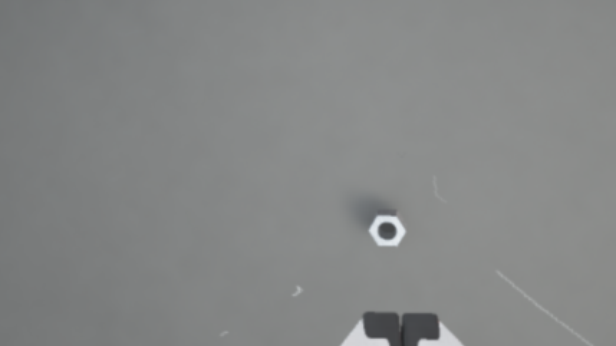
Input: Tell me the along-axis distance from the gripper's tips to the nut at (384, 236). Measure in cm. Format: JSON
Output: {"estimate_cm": 7.9}
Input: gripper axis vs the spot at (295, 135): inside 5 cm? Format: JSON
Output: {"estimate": true}
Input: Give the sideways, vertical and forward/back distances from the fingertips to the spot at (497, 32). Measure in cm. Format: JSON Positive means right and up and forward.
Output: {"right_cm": 4.0, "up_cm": 5.0, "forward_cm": 9.1}
